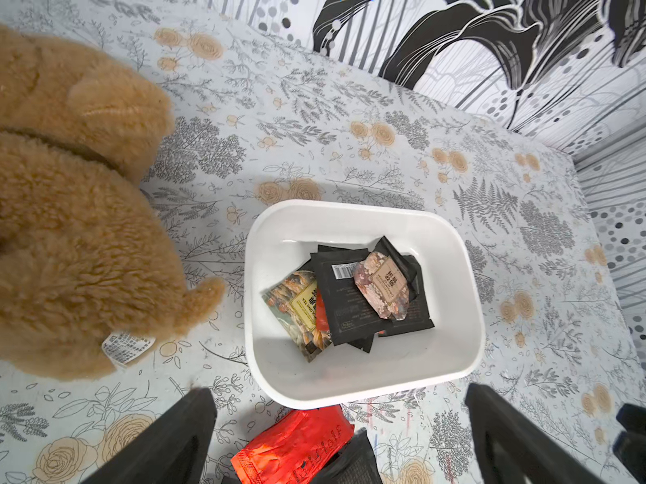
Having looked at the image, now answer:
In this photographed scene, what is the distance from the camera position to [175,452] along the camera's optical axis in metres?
0.076

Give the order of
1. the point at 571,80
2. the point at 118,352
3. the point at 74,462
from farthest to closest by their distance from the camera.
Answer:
the point at 571,80
the point at 74,462
the point at 118,352

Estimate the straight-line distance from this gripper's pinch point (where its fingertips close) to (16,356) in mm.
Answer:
164

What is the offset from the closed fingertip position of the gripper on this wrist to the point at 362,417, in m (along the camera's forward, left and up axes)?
(0.180, -0.037, -0.117)

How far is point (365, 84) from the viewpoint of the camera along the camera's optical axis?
435mm

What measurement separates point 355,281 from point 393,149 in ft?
0.732

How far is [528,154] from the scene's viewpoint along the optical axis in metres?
0.540

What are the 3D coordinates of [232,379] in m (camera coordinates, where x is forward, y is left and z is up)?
(0.249, 0.081, -0.117)

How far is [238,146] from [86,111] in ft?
0.517

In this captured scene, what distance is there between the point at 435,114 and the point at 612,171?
46.0 cm

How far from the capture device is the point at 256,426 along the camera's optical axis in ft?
0.800

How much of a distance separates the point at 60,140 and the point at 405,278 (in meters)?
0.322

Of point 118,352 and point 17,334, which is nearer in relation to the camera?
point 17,334

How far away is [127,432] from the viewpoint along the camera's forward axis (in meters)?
0.216

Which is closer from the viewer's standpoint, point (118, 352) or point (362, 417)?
point (118, 352)

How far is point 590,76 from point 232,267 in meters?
0.653

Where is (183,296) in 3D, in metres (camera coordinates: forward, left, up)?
(0.196, 0.097, -0.036)

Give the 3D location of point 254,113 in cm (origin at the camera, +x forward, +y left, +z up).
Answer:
(34.7, 8.4, 15.1)

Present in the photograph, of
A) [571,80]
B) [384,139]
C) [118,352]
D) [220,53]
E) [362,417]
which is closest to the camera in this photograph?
[118,352]

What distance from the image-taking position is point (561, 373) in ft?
1.267

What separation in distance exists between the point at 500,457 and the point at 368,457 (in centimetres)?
22.8

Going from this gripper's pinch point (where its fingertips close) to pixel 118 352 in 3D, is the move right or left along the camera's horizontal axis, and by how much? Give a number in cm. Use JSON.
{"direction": "left", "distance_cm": 11.9}

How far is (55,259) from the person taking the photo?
0.470 feet

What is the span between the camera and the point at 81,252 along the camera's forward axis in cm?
15.0

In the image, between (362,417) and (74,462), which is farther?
(362,417)

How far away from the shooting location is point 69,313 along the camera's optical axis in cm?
13.8

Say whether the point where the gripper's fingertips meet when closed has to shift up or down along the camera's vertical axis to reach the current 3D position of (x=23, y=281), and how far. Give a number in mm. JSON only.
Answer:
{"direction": "up", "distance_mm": 34}
